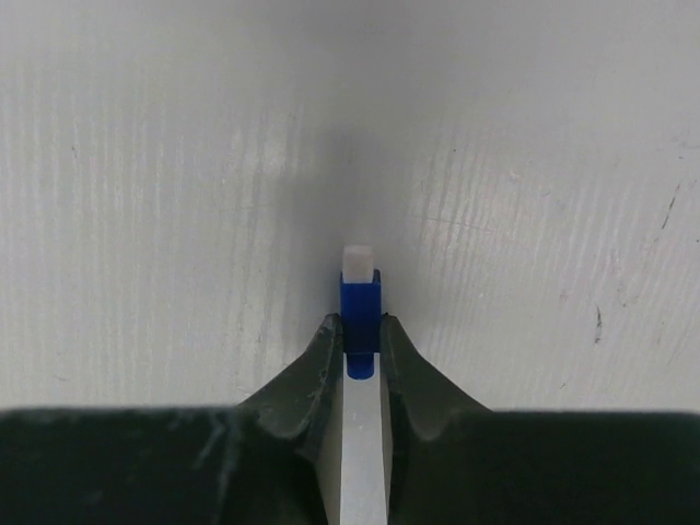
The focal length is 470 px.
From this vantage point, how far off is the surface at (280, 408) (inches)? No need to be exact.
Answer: 3in
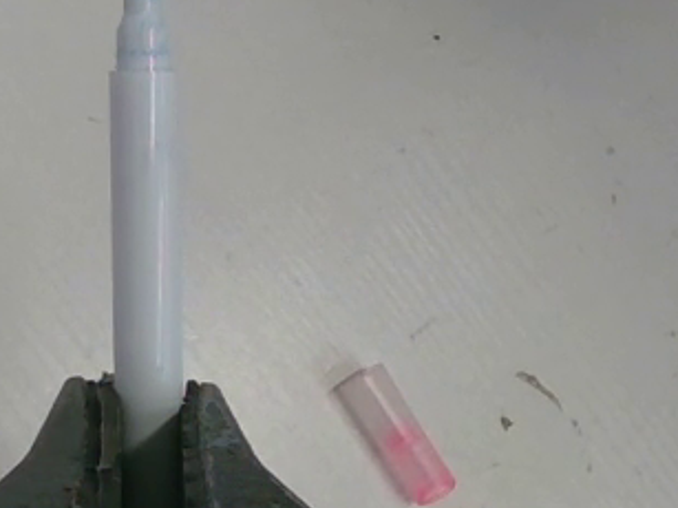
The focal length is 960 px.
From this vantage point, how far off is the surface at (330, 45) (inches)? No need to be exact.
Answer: 11in
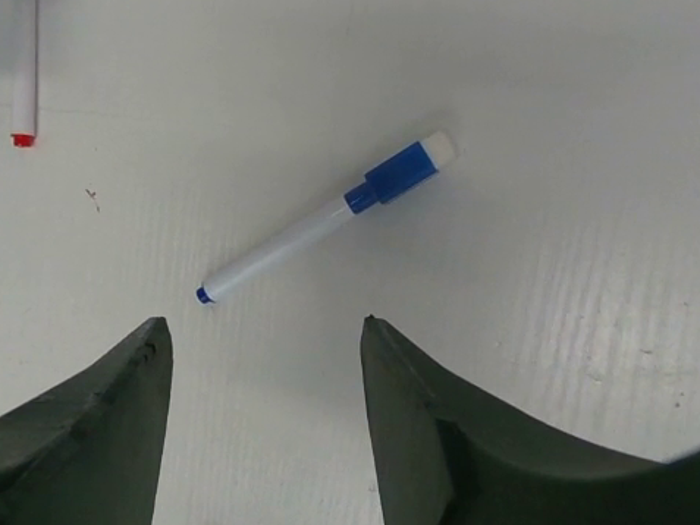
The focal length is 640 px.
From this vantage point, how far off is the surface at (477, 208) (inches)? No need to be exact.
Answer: 9in
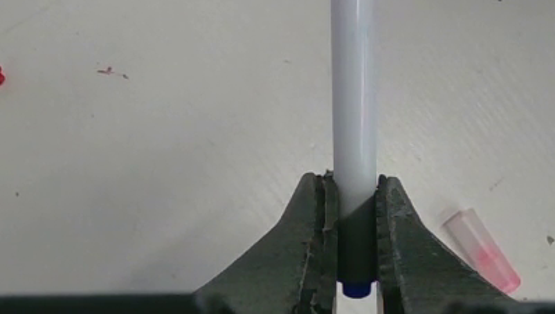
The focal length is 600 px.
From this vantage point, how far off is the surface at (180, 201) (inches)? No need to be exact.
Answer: 10in
